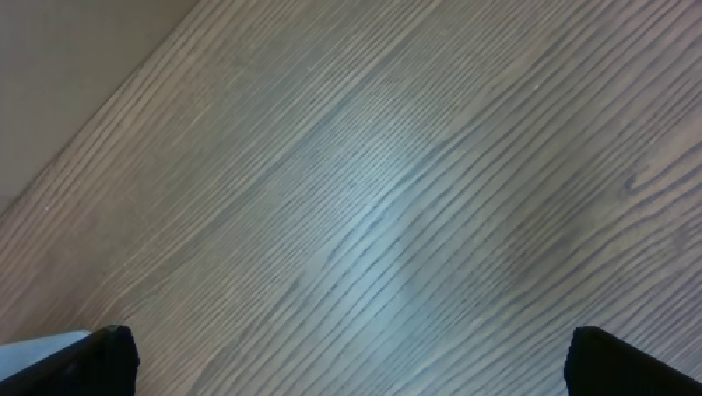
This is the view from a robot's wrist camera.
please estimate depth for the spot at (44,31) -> 33.4 cm
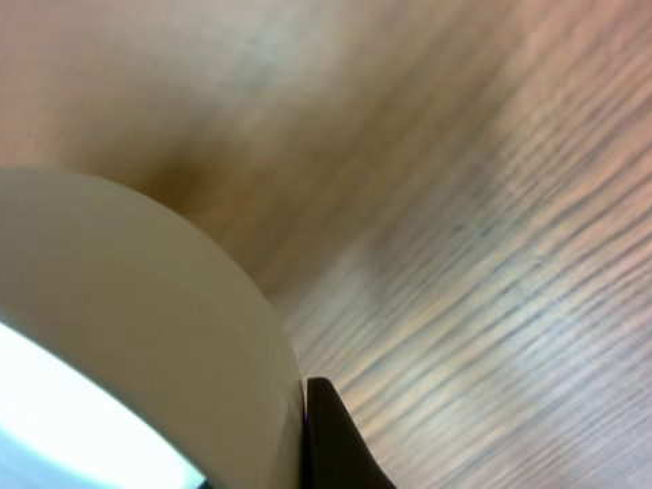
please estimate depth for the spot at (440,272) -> 16.9 cm
